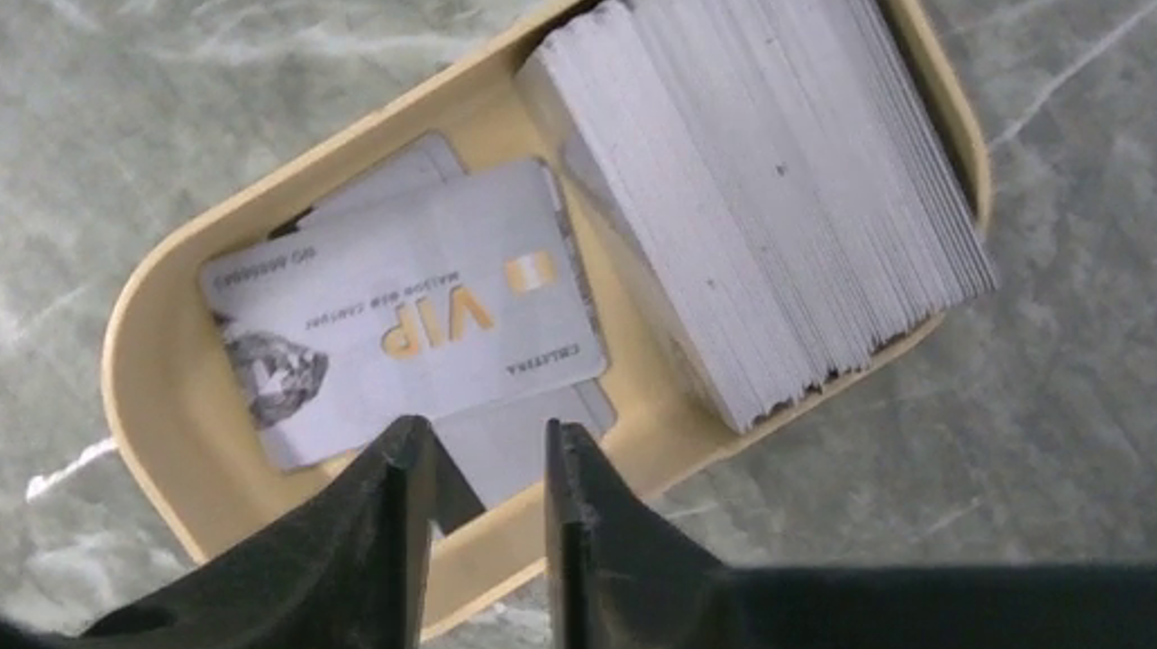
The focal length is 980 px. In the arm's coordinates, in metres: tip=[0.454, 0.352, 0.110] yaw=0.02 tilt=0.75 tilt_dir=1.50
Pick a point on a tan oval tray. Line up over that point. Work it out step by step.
Tan oval tray: pixel (219, 492)
Spot straight below the gripper: (472, 347)
Error right in the picture ≈ -0.061 m
Error up in the picture ≈ -0.033 m
Picture right, in the arm's axes = (cos(yaw), sin(yaw)) = (cos(0.02), sin(0.02)) = (1.000, 0.020)
Picture up, in the arm's axes = (-sin(yaw), cos(yaw)) = (-0.020, 1.000)
Move = error right · picture right + error up · picture up = -0.061 · (1.000, 0.020) + (-0.033) · (-0.020, 1.000) = (-0.060, -0.034) m
Target = tip + move = (0.454, 0.352) + (-0.060, -0.034) = (0.394, 0.318) m
Distance to move = √((-0.060)² + (-0.034)²) = 0.069 m
Lined up before moving (within 0.02 m)? 0.069 ≥ 0.02, so no
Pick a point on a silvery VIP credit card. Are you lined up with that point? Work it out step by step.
Silvery VIP credit card: pixel (405, 311)
Spot straight below the gripper: (472, 347)
Error right in the picture ≈ -0.017 m
Error up in the picture ≈ 0.009 m
Picture right, in the arm's axes = (cos(yaw), sin(yaw)) = (cos(0.02), sin(0.02)) = (1.000, 0.020)
Picture up, in the arm's axes = (-sin(yaw), cos(yaw)) = (-0.020, 1.000)
Move = error right · picture right + error up · picture up = -0.017 · (1.000, 0.020) + 0.009 · (-0.020, 1.000) = (-0.017, 0.009) m
Target = tip + move = (0.454, 0.352) + (-0.017, 0.009) = (0.437, 0.361) m
Distance to move = √((-0.017)² + 0.009²) = 0.019 m
Lined up (within 0.02 m)? 0.019 < 0.02, so yes
